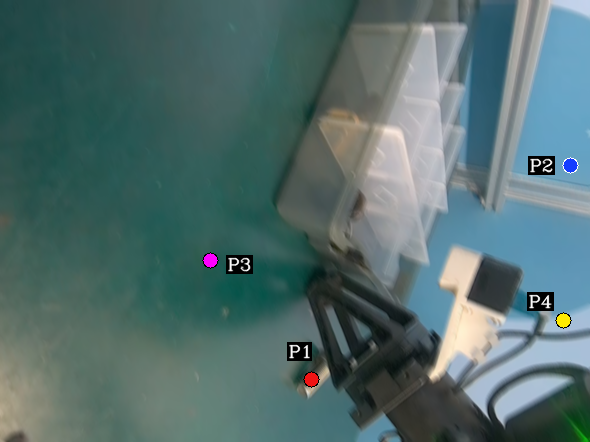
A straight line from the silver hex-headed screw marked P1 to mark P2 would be 58.3 centimetres long.
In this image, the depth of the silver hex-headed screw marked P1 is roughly 38.9 centimetres.
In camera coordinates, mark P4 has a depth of 75.0 centimetres.
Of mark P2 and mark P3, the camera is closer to mark P3.
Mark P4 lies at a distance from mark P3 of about 73.8 centimetres.
